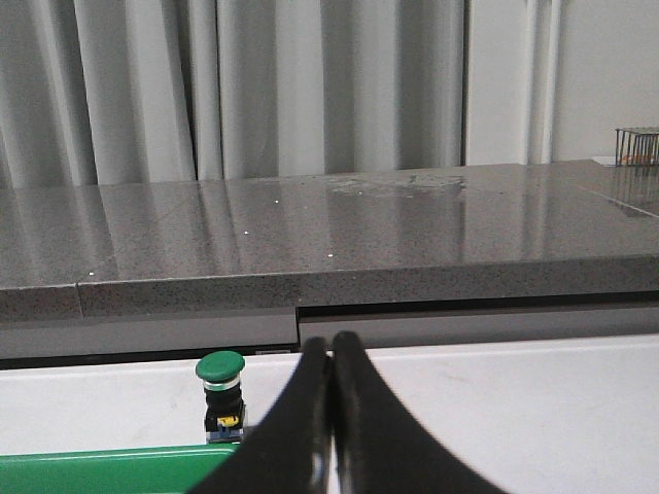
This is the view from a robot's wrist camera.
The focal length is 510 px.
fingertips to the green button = 30.6cm
